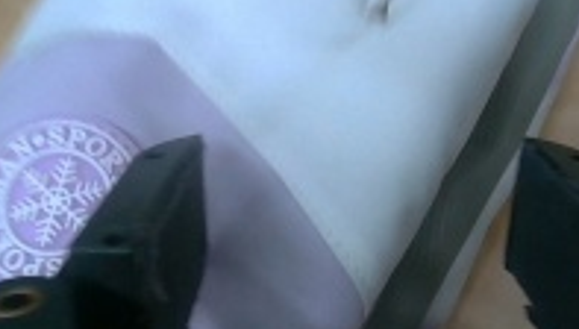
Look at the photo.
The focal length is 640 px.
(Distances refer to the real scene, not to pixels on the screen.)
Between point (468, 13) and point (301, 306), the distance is 61 millimetres.
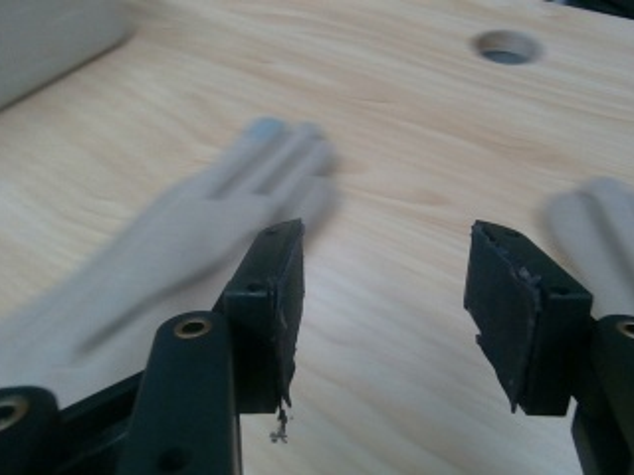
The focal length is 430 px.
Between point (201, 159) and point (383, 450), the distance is 186 millimetres.
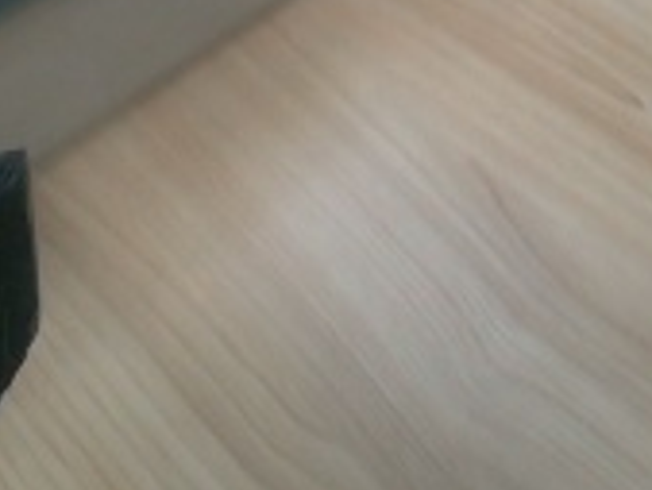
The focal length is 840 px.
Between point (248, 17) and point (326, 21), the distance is 29 millimetres.
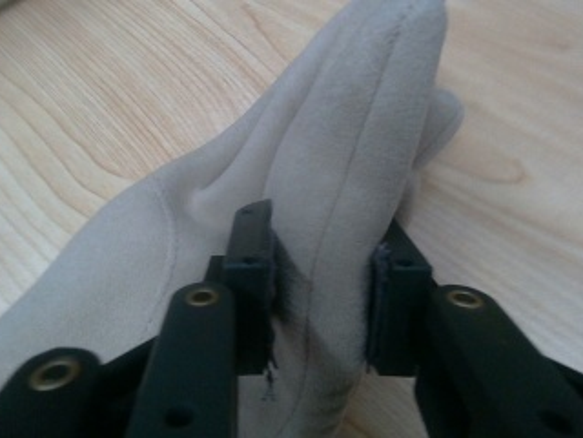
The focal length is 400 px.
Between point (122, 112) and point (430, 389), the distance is 149 millimetres.
